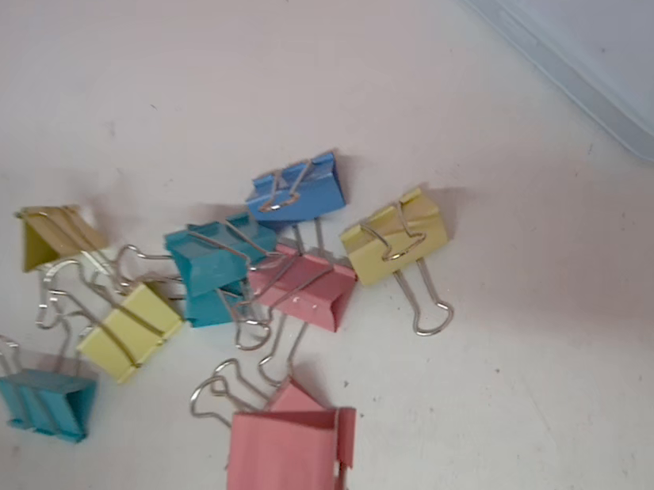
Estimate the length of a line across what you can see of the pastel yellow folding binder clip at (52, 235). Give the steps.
Physical size ≈ 4.5 cm
Opposite edges: (23, 239), (98, 231)
Size in pixels = √((98 - 23)² + (239 - 231)²) = 75 px
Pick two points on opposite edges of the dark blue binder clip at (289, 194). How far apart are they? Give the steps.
Physical size ≈ 5.2 cm
Opposite edges: (248, 208), (337, 180)
Size in pixels = √((337 - 248)² + (208 - 180)²) = 93 px
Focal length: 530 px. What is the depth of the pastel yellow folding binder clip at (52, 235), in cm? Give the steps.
Distance from the camera = focal length × physical size / size in pixels = 530 × 4.5 / 75 = 31.8 cm
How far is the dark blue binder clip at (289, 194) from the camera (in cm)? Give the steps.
Distance from the camera = focal length × physical size / size in pixels = 530 × 5.2 / 93 = 29.6 cm
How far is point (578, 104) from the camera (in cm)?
28.4
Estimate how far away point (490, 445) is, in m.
0.256
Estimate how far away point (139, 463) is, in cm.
29.6
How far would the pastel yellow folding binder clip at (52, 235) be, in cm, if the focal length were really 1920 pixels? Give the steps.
Distance from the camera = focal length × physical size / size in pixels = 1920 × 4.5 / 75 = 115.2 cm
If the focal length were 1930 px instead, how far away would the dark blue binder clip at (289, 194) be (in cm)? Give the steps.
Distance from the camera = focal length × physical size / size in pixels = 1930 × 5.2 / 93 = 107.9 cm
